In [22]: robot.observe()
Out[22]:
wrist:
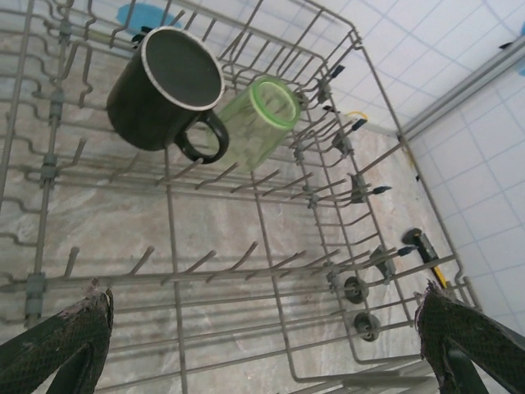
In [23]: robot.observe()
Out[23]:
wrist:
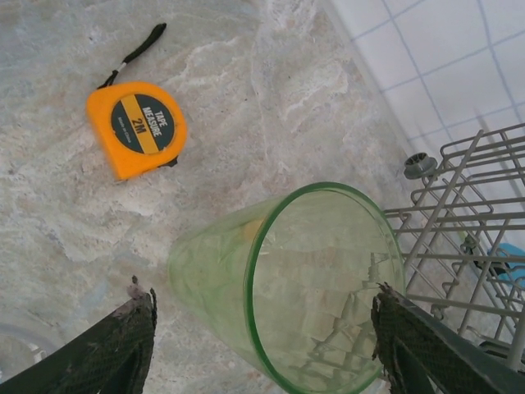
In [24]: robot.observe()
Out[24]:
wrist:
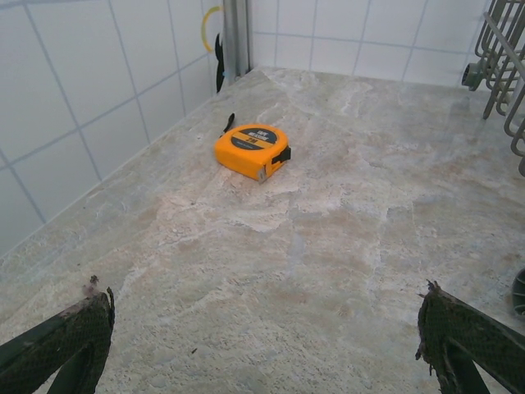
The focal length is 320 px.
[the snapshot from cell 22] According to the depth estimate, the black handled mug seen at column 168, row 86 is 268 mm from the camera.
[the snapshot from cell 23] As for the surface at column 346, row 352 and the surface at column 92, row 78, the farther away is the surface at column 92, row 78.
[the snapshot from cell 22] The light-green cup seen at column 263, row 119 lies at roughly 328 mm from the camera.
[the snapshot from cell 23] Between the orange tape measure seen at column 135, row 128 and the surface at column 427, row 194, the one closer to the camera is the orange tape measure seen at column 135, row 128.
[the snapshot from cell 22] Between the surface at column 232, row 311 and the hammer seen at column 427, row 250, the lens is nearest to the surface at column 232, row 311.
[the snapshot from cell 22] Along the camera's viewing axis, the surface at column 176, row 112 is 277 mm out.
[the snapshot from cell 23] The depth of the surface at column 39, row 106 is 199 mm.
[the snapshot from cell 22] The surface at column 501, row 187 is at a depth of 636 mm.
